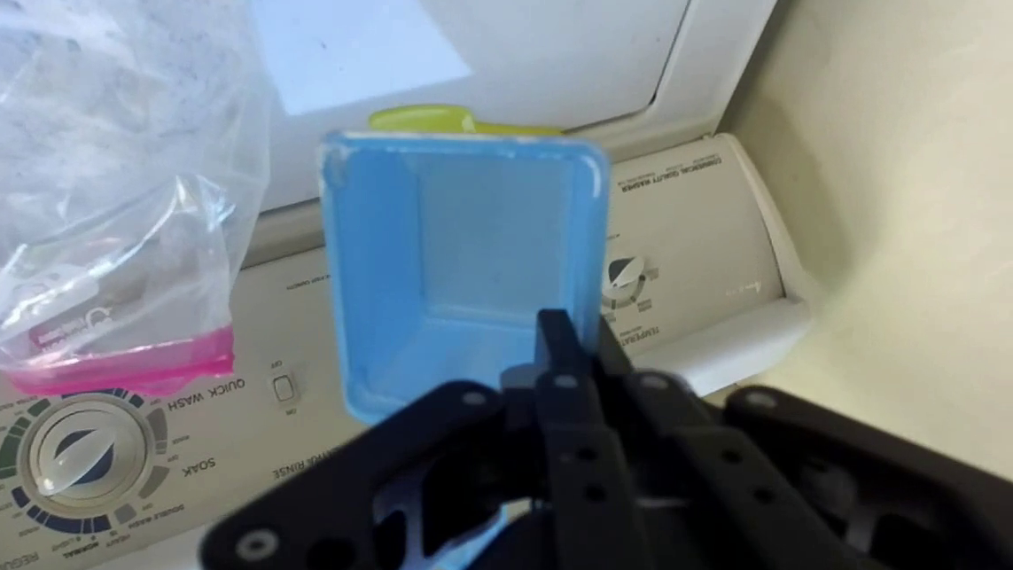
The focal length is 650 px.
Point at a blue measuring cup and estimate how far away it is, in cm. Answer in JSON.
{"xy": [455, 238], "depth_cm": 19.9}
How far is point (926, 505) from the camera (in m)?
0.096
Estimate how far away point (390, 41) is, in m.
0.373
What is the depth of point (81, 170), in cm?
33.9
